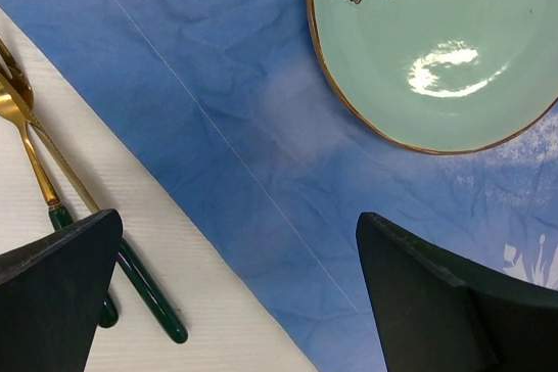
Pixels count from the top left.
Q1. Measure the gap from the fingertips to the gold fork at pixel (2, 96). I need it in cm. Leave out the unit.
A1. 15.5

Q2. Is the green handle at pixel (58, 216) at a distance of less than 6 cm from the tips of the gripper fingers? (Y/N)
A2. N

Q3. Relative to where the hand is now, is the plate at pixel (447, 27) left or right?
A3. right

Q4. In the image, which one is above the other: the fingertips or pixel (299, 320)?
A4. the fingertips

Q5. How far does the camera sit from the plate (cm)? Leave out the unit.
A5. 25.0

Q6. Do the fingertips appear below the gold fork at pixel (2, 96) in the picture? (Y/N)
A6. Y

